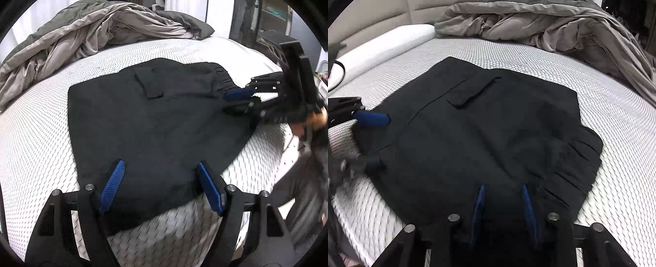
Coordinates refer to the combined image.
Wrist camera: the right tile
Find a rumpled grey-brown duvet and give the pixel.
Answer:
[558,21]

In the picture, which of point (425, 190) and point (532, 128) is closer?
point (425, 190)

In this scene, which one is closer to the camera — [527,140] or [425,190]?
[425,190]

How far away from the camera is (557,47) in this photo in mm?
442

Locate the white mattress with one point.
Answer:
(630, 155)

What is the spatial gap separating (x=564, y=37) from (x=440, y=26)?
0.537 metres

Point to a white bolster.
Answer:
(387,48)

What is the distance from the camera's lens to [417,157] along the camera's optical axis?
140mm

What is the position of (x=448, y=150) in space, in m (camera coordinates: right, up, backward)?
(-0.044, -0.016, -0.148)

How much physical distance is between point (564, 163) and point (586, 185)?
35mm

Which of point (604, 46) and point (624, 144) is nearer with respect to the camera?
point (624, 144)

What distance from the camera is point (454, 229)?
68mm

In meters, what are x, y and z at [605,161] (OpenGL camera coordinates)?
(0.143, -0.032, -0.147)

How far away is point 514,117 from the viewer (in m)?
0.184

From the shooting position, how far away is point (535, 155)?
0.147m

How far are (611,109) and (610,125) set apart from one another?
0.064 meters

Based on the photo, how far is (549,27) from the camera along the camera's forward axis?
0.399 metres

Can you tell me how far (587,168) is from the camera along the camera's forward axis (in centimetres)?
13.8

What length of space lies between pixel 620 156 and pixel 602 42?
0.454 meters

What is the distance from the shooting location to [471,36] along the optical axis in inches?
21.69
